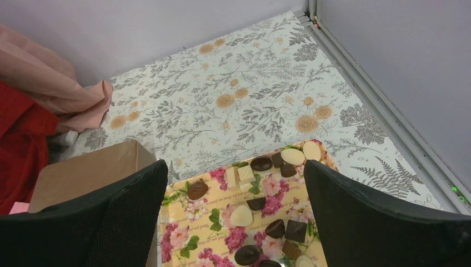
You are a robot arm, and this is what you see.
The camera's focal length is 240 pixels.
**Question:** How much space is there between your fingertips and the flower-patterned tray at column 201, row 241? Use millimetres. A rough figure will do.
**Answer:** 270 mm

**Question:** How far must the arm move sideways so the gripper is aligned with the brown box at column 80, row 174? Use millimetres. A rough figure will do.
**Answer:** left by 272 mm

**Question:** How far ahead of the fingertips is the brown box at column 80, row 174, measured along the gripper's pointing direction? Use millimetres. A rough figure will do.
**Answer:** 132 mm

